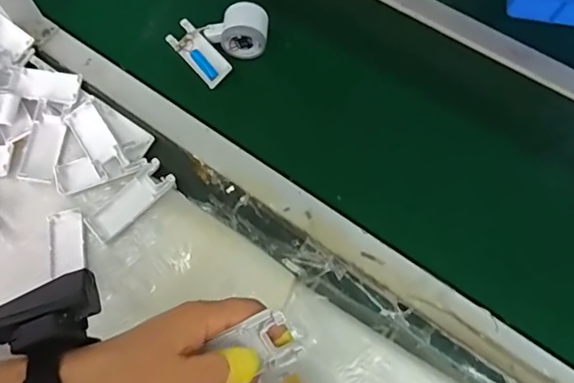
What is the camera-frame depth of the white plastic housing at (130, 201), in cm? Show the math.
Opposite edges: (98, 237), (170, 174)
Actual size across the line of sight: about 11.0 cm
Apparent size = sqrt((170 - 98)^2 + (237 - 174)^2) = 96 px
Focal length: about 490 px
Distance = focal length * actual size / apparent size = 490 * 11.0 / 96 = 56.1 cm
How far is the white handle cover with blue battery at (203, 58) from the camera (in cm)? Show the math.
Opposite edges: (180, 21), (228, 74)
Actual size across the line of sight: about 9.5 cm
Apparent size = sqrt((228 - 180)^2 + (74 - 21)^2) = 72 px
Distance = focal length * actual size / apparent size = 490 * 9.5 / 72 = 64.7 cm
